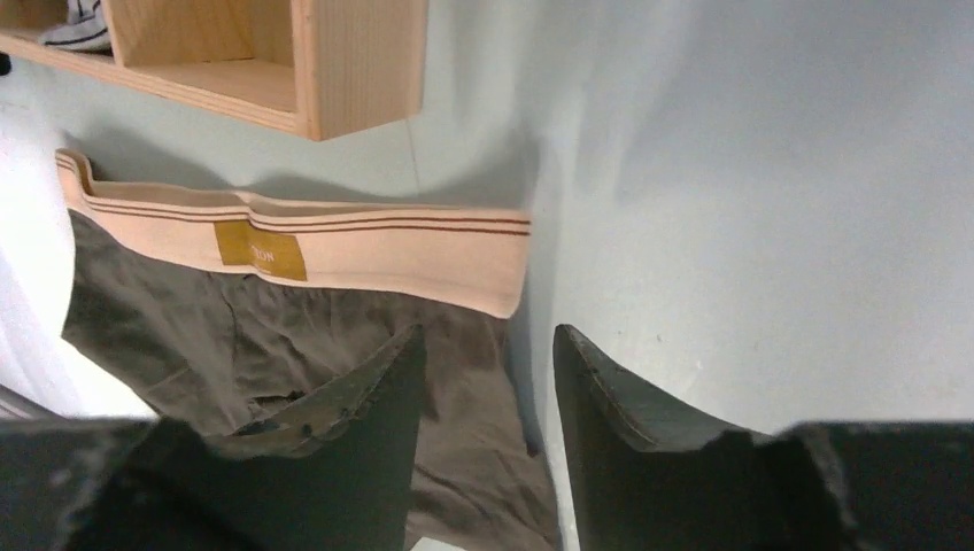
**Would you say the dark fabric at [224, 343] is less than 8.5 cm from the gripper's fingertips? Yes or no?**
No.

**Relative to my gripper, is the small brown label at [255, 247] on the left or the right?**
It's left for the small brown label at [255, 247].

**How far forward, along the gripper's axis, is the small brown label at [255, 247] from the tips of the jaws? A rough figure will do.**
Close to 8 cm.

